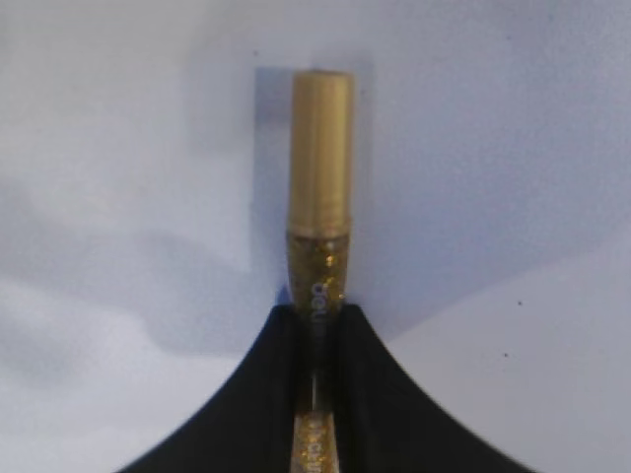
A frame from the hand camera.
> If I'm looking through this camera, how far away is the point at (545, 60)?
It's roughly 100 millimeters from the lens.
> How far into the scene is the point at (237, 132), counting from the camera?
Maybe 104 millimeters.
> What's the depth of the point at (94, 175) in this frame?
The depth is 107 millimeters.
